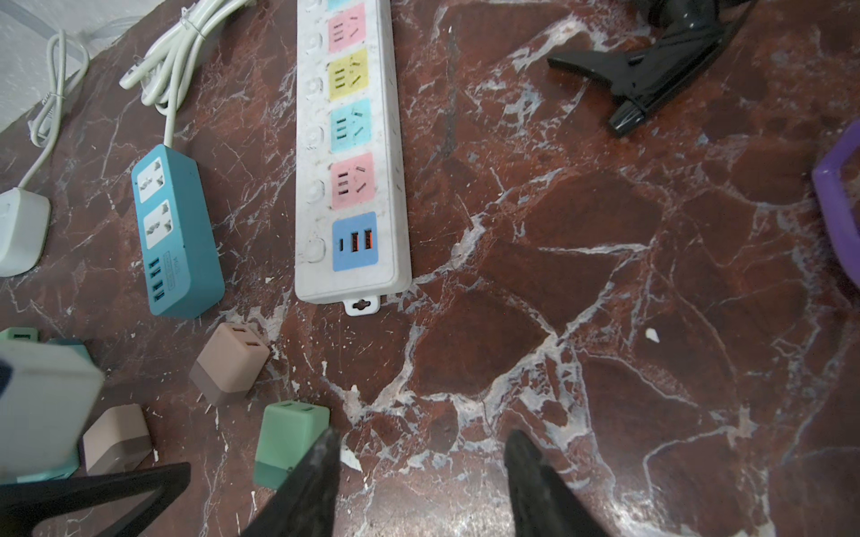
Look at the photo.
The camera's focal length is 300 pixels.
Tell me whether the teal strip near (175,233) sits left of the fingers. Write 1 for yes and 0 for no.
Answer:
1
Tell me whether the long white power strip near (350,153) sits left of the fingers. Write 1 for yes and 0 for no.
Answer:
1
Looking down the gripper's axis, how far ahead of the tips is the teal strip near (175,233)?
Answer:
Approx. 0.191 m
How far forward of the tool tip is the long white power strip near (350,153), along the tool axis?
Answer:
Approx. 0.169 m
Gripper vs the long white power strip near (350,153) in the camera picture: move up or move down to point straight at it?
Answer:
Up
